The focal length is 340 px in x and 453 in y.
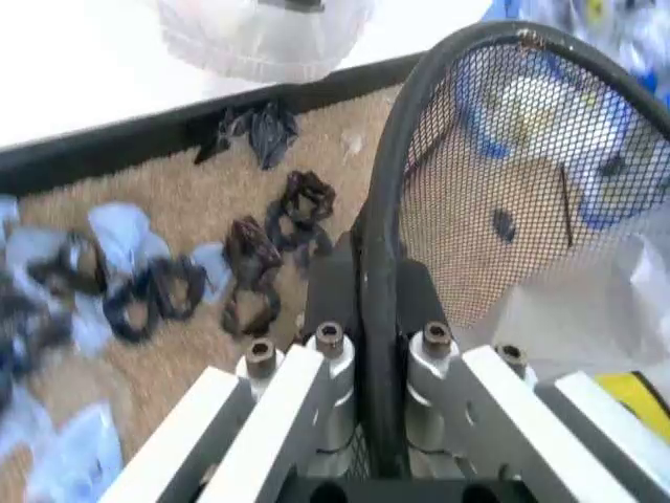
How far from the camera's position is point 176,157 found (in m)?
0.385

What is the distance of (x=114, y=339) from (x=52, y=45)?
0.183 meters

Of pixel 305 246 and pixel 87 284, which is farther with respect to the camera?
pixel 305 246

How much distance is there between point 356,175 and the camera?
0.509 meters

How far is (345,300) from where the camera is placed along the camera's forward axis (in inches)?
4.06

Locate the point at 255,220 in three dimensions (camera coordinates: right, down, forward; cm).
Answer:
(-9.4, -3.2, 41.4)

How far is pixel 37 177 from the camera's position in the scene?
0.299 m

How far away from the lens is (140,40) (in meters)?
0.275

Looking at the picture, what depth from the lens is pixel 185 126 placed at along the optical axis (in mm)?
366

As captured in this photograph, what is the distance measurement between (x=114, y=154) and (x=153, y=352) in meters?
0.152

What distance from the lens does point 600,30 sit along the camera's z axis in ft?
2.234

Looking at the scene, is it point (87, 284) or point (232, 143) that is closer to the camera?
point (87, 284)

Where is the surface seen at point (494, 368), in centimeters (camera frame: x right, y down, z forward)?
(3.5, 1.8, 7.3)

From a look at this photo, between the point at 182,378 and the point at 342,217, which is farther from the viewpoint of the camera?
the point at 342,217

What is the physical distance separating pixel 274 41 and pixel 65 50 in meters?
0.170

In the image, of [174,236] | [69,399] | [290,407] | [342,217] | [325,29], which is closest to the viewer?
[290,407]

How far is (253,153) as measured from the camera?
0.436 metres

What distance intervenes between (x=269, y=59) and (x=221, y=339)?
0.747 ft

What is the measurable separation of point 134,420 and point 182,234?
145 mm

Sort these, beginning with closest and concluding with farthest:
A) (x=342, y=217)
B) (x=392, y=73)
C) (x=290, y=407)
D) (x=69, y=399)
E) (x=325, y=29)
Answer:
(x=290, y=407)
(x=325, y=29)
(x=69, y=399)
(x=342, y=217)
(x=392, y=73)

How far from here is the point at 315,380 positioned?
0.076m

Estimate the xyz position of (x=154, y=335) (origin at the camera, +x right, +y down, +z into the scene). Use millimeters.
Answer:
(-172, 58, 324)

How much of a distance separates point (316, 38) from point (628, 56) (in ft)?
2.594
